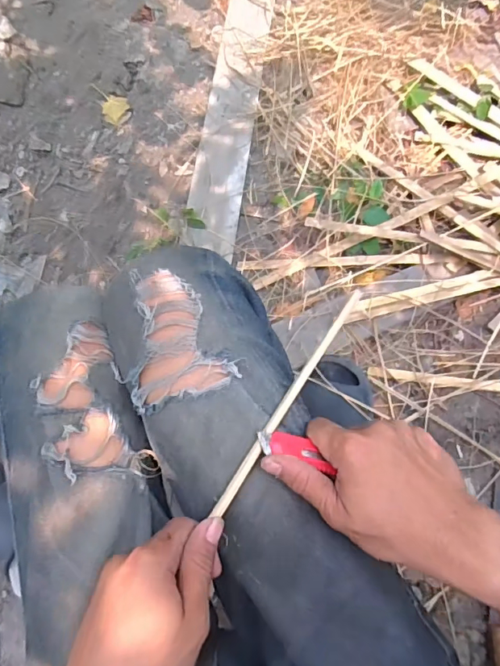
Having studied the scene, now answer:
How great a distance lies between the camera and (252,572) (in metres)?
0.354

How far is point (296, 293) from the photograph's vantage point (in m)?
0.917

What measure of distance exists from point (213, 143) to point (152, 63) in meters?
0.251

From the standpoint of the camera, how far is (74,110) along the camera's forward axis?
105.5cm

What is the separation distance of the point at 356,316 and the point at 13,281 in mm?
637

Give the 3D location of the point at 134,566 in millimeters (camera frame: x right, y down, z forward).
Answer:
(-70, 141, 290)

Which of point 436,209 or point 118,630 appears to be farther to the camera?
point 436,209

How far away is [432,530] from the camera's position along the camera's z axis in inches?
12.18

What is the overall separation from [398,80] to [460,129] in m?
0.171

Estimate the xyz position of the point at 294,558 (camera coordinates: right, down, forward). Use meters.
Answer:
(0.033, 0.164, 0.349)

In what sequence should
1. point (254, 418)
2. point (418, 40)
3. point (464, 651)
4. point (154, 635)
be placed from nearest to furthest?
point (154, 635) → point (254, 418) → point (464, 651) → point (418, 40)

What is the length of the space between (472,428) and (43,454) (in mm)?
696

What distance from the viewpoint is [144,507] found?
1.309ft

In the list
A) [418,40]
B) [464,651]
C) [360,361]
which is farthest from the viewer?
[418,40]

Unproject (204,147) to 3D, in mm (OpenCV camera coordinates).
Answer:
(-95, -387, 999)

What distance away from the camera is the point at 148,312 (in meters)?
0.363

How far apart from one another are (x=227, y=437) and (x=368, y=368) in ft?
1.764

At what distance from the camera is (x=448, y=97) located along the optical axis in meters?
1.023

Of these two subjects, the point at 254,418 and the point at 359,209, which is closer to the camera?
the point at 254,418

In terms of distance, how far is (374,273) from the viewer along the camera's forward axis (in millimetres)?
913

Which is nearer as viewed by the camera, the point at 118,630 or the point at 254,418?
the point at 118,630

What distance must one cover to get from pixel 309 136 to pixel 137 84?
0.397 m

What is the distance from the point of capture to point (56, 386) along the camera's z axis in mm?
383
